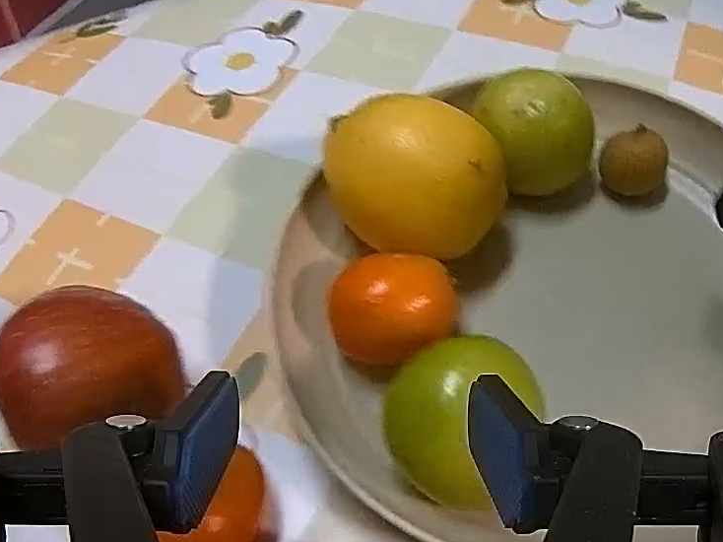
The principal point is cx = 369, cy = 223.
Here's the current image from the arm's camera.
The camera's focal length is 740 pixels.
- From the gripper camera's point of view, where exactly is the yellow lemon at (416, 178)? Please answer with x, y, z in cm using the axes x right, y down, z forward.
= (2.1, -1.2, 22.7)
